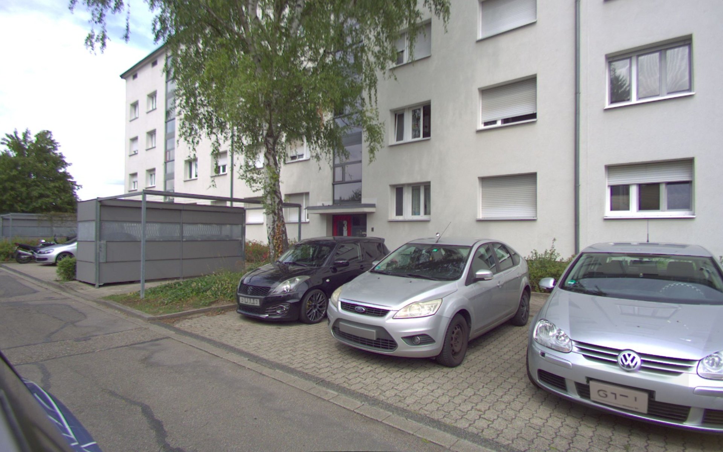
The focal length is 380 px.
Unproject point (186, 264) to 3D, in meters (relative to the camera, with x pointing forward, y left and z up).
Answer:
(11.63, 5.25, -1.21)

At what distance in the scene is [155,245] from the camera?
11.0m

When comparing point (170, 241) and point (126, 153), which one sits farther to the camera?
point (126, 153)

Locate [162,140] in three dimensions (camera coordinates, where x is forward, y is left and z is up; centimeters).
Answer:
(2656, 1368, 579)

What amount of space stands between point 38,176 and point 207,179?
12.4 meters

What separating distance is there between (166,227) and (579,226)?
11.6m

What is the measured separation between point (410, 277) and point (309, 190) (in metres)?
12.2

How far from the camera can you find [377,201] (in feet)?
46.8

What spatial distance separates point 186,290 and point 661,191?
11.4 meters

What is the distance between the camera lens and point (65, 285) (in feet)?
33.8

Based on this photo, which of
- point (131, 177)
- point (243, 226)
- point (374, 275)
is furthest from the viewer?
point (131, 177)

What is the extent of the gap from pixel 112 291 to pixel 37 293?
1.99 meters

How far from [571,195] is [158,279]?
38.9 ft

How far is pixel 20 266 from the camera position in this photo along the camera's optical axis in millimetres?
17290

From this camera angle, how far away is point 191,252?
38.7 feet

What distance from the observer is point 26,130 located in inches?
967

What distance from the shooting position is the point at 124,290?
9.59 m

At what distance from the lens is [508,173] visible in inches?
440

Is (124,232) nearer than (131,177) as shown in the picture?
Yes

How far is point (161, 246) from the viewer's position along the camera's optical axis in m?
11.1

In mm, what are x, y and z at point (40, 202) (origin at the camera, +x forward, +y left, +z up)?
(23379, 19614, 1337)

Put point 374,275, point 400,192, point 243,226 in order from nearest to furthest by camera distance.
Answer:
point 374,275 → point 243,226 → point 400,192

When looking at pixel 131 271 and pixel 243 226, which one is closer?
pixel 131 271
